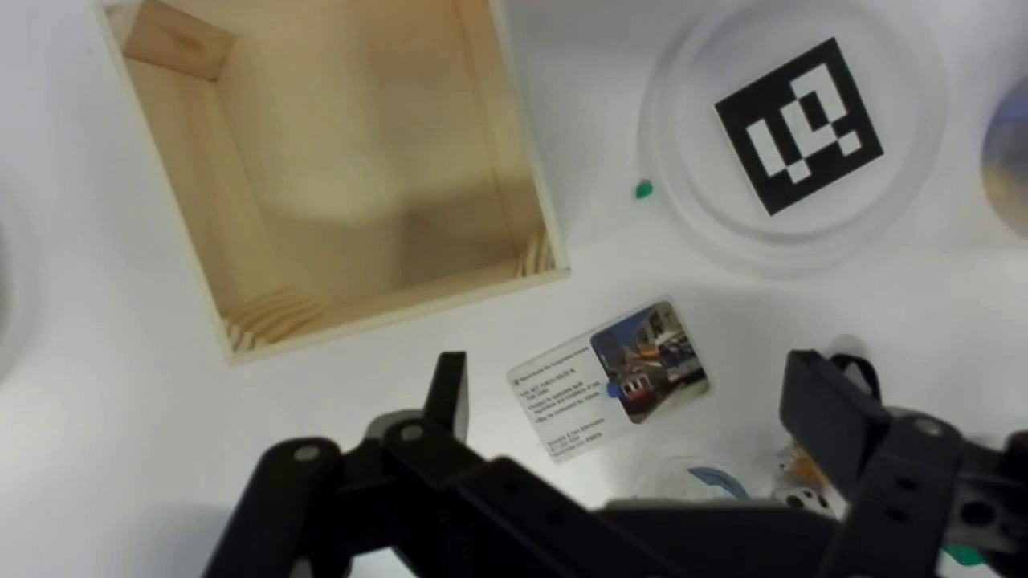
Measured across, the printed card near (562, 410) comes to 5.1 centimetres.
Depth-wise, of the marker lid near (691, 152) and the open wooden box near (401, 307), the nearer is the open wooden box.
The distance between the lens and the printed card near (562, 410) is 28.1 centimetres.
